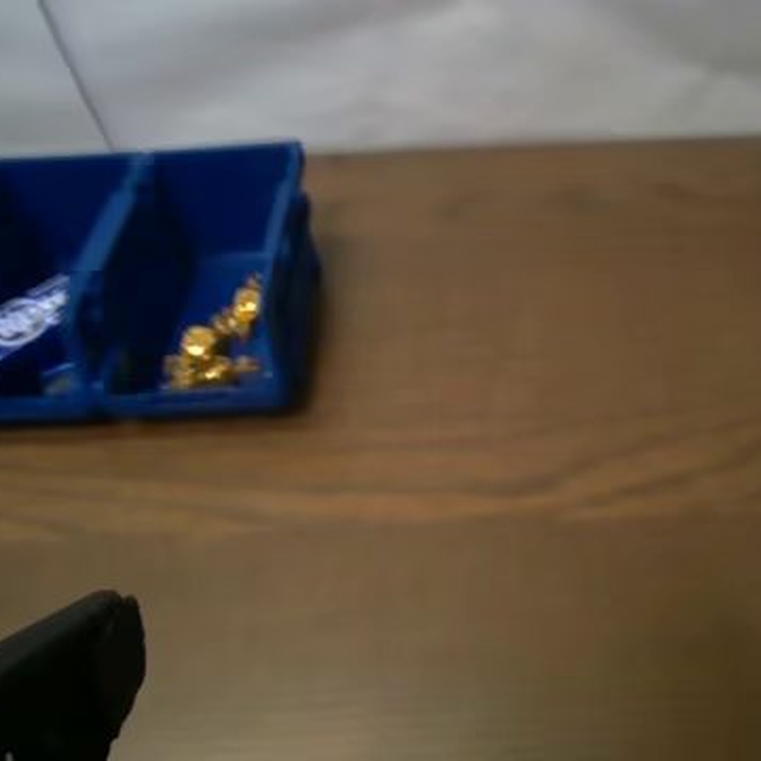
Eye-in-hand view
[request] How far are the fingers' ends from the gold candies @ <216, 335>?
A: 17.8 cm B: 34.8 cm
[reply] B: 34.8 cm
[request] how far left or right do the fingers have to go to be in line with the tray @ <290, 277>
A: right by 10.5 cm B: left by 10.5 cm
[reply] B: left by 10.5 cm
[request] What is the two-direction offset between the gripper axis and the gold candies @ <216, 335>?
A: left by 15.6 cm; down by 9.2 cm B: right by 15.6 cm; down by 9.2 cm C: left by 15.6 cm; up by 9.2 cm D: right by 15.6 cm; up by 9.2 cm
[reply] A: left by 15.6 cm; down by 9.2 cm
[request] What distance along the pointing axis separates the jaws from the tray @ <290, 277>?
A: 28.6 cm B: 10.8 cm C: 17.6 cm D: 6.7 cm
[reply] A: 28.6 cm
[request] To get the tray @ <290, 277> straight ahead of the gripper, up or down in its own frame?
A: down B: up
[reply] A: down
